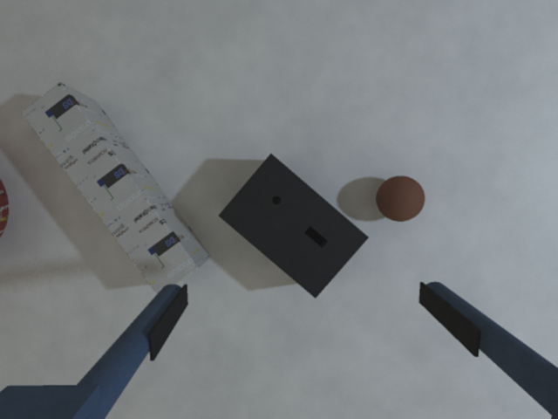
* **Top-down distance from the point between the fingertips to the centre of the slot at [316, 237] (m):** 0.019
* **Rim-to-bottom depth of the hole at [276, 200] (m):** 0.005
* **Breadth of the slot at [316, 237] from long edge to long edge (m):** 0.007
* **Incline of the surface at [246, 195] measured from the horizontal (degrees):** 0
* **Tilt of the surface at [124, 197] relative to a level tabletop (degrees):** 0
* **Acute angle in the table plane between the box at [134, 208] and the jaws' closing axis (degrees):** 54
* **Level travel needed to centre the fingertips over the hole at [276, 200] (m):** 0.040
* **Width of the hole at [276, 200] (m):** 0.007
